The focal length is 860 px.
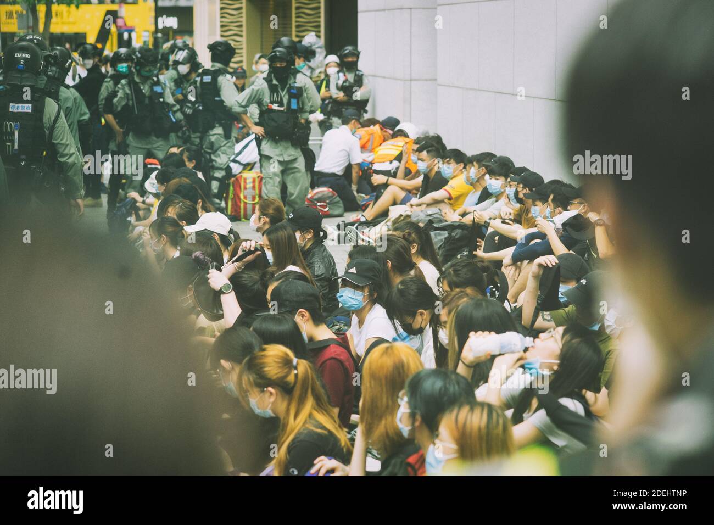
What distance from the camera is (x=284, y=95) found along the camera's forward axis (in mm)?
11477

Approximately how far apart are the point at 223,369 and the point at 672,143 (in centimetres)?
406

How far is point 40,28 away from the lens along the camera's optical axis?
1249 inches

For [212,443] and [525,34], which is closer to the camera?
[212,443]

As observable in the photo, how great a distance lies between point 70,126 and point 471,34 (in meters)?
5.39

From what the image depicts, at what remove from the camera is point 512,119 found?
9930 millimetres

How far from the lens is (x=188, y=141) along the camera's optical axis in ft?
42.6

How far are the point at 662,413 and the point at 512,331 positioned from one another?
3433 mm

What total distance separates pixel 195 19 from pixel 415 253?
27097 millimetres

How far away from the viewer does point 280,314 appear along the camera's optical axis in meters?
4.56

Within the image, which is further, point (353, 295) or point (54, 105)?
point (54, 105)

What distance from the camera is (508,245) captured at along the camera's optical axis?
709 cm

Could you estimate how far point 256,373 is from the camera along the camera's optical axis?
3.92 metres

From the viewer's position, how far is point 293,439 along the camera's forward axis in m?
3.76

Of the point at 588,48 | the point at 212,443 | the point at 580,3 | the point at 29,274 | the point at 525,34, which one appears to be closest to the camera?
the point at 588,48

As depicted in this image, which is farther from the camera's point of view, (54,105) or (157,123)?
(157,123)

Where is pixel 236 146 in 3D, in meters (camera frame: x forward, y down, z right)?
(12.62, -1.70, -1.77)

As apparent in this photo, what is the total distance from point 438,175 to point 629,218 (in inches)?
366

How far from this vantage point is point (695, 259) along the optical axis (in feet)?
1.93

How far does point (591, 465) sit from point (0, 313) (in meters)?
4.71

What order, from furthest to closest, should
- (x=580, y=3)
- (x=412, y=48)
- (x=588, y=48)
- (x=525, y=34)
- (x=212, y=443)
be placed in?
(x=412, y=48), (x=525, y=34), (x=580, y=3), (x=212, y=443), (x=588, y=48)

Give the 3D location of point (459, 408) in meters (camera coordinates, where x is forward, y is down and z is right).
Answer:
(3.02, 0.51, 0.36)

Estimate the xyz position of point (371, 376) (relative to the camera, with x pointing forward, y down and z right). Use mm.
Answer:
(3799, 503, 62)
